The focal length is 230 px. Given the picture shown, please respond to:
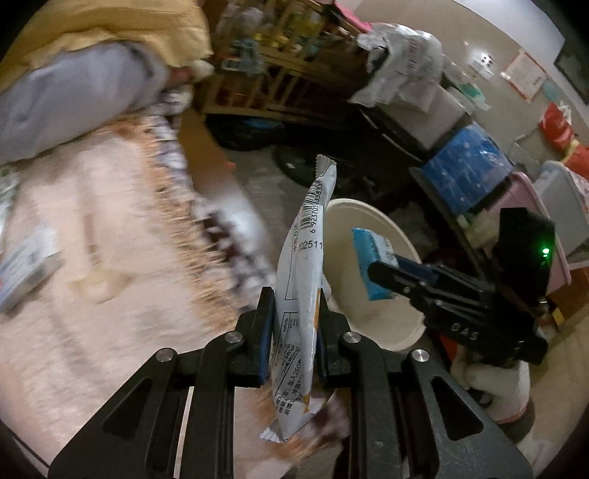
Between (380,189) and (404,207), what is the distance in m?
0.36

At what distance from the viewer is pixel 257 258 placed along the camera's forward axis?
22.2 cm

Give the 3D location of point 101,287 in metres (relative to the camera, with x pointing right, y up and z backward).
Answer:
(-0.168, -0.041, -0.145)

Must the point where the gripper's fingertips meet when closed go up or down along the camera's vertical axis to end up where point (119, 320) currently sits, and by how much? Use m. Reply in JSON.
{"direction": "down", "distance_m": 0.029}

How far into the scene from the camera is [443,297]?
0.423ft

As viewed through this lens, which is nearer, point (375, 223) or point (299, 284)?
point (299, 284)

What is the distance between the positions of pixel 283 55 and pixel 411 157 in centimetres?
74.7

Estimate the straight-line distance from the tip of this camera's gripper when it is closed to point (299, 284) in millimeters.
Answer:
41

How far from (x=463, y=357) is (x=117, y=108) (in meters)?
0.49

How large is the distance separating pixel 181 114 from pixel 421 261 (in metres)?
1.12

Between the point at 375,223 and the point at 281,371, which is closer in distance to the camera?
the point at 281,371

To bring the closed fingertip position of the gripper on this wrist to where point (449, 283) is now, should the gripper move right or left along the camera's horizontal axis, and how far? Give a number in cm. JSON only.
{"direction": "right", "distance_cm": 15.0}

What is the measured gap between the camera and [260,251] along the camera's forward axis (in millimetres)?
228

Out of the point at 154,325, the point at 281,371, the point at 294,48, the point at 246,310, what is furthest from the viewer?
the point at 294,48

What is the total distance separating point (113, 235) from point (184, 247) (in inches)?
3.09

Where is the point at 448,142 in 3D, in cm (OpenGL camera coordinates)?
(67.7, 42.4, -73.9)

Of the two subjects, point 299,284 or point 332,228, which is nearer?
point 299,284

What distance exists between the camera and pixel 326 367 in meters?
0.07

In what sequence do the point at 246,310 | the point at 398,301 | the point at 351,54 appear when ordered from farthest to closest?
the point at 351,54, the point at 398,301, the point at 246,310

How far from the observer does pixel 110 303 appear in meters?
0.14

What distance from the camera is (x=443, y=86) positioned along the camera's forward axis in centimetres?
79.5

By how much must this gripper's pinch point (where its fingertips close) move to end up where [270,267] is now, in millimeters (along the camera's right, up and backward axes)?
(-20, 8, -95)

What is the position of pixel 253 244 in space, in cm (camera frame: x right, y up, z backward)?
(-3.9, -0.4, -22.8)

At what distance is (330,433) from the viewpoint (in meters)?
0.16

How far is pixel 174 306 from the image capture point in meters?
0.16

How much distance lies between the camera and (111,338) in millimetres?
125

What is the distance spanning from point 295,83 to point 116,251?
1.06 metres
